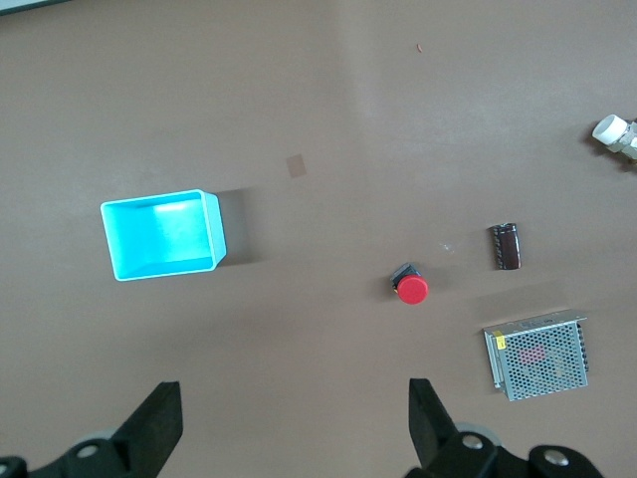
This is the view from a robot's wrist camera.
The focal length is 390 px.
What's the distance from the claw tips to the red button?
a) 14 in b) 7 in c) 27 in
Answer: a
